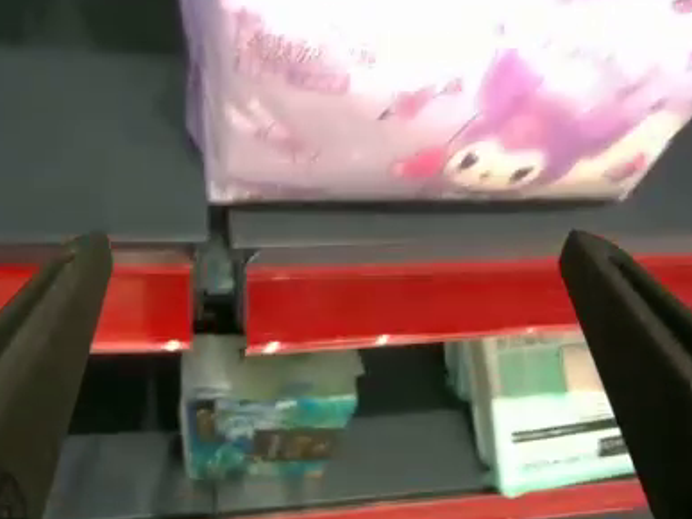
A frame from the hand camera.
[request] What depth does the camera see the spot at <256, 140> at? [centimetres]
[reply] 21.7 centimetres
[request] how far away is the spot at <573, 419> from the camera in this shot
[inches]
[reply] 24.5 inches
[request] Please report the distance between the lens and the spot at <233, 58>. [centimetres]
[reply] 19.3 centimetres
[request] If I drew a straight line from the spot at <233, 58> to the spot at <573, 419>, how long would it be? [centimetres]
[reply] 55.7 centimetres
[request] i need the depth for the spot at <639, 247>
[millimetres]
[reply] 283 millimetres
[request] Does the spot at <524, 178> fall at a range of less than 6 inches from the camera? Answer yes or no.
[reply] No
